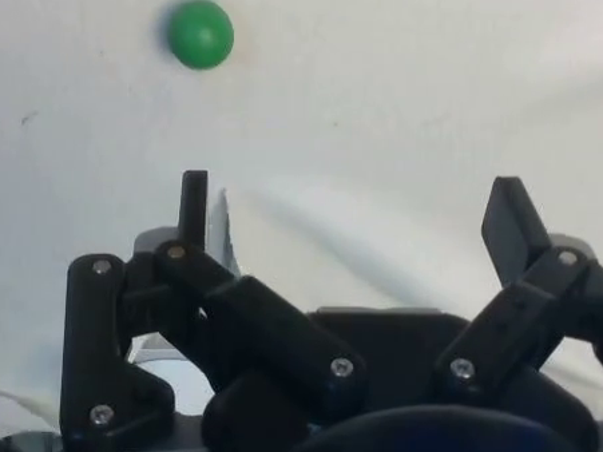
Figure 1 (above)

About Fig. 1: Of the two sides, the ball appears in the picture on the left.
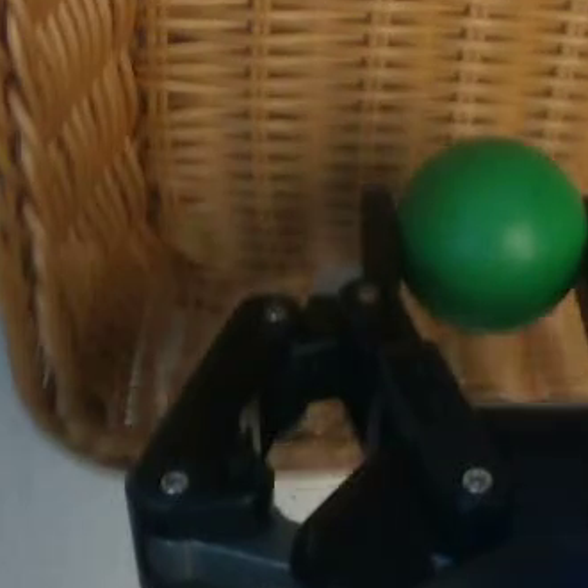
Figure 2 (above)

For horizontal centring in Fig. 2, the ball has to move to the left.
